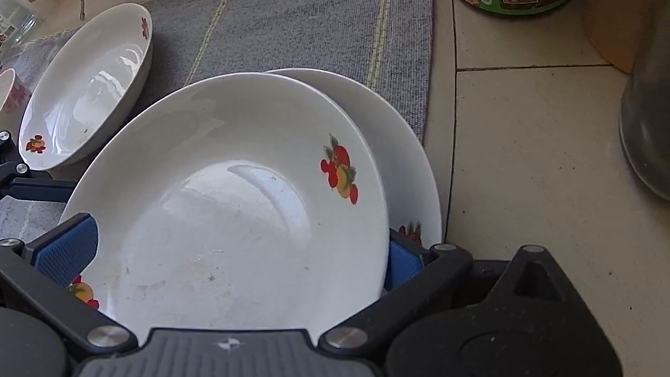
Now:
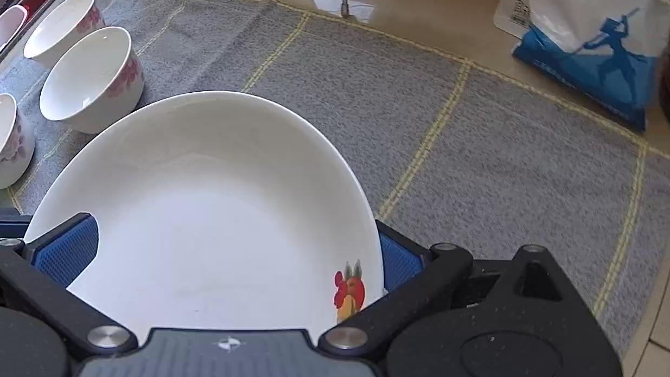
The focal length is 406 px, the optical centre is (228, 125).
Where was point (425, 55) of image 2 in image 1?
out of view
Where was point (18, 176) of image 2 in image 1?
out of view
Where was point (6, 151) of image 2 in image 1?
out of view
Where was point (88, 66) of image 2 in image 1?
out of view
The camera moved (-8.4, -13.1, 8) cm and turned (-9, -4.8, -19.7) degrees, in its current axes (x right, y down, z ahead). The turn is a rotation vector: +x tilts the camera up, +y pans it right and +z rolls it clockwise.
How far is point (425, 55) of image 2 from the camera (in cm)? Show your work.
In image 1: out of view, so can't triangulate
Estimated depth ~ 27.0 cm
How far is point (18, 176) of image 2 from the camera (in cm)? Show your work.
In image 1: out of view, so can't triangulate
Estimated depth ~ 39.2 cm
